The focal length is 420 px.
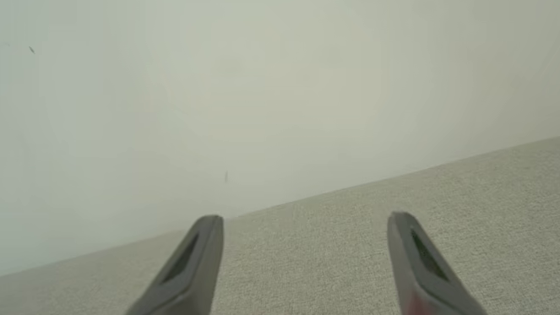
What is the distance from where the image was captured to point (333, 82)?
573 mm

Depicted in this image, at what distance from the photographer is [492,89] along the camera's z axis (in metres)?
0.56

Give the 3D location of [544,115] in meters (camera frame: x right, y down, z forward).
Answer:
(0.379, -0.061, 0.563)

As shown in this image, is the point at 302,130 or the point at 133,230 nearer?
the point at 302,130

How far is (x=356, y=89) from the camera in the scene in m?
0.57

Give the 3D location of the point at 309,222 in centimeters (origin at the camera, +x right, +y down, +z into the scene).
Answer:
(2.9, 6.5, 40.5)

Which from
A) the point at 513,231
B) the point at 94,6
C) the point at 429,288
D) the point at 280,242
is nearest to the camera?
the point at 429,288

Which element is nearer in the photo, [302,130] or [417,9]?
[417,9]

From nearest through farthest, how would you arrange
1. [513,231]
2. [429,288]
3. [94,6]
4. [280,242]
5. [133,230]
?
[429,288], [513,231], [280,242], [94,6], [133,230]

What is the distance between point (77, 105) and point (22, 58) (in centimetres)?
9.2

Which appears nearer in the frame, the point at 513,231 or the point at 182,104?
the point at 513,231

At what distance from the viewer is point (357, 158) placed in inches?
23.95

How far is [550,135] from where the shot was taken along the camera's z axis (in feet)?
1.87

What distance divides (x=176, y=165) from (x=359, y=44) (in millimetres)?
317

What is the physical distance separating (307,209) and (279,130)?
7.39 inches

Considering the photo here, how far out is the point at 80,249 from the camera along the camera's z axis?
69.1cm

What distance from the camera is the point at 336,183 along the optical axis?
624mm

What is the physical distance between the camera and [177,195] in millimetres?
649

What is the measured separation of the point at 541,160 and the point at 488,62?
20.4 cm

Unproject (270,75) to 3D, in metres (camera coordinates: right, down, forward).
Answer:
(-0.012, -0.111, 0.577)

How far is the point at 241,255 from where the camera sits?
1.242 ft

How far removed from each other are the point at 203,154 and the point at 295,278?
1.122 feet

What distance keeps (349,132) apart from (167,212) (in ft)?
1.01
